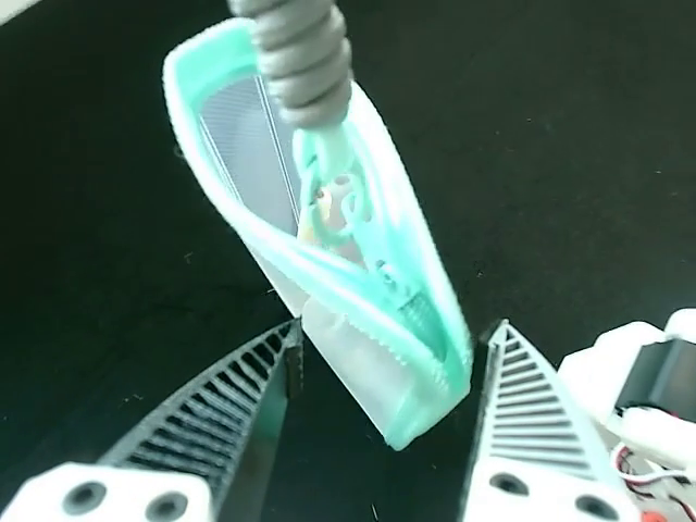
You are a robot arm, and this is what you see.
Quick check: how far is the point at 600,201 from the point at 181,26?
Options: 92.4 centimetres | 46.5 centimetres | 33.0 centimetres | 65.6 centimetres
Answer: 33.0 centimetres
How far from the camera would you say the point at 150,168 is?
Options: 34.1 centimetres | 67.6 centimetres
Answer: 34.1 centimetres
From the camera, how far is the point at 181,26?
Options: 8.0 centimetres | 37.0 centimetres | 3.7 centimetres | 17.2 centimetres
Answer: 37.0 centimetres
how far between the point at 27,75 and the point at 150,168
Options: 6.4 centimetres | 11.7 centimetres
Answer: 11.7 centimetres
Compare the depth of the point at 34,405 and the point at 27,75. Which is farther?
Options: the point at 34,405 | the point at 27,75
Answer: the point at 27,75
